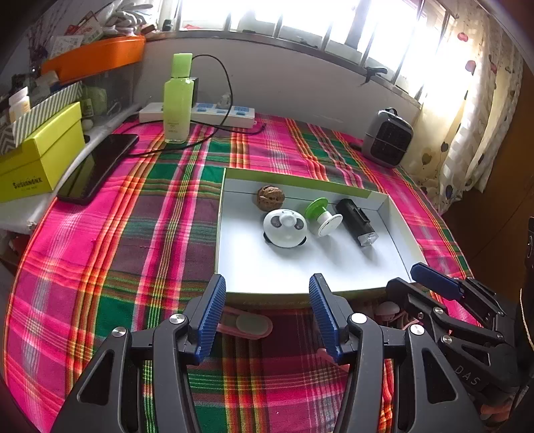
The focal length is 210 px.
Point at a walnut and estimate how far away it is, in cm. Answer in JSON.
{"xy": [270, 197], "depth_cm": 22.0}
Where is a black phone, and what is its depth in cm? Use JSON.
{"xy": [97, 168], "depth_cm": 20.8}
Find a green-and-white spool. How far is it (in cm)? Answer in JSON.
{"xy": [322, 216], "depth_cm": 21.7}
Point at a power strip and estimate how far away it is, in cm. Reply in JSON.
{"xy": [214, 113], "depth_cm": 35.7}
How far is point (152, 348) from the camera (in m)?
0.06
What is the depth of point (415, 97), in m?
0.51
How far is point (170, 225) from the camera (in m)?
0.19
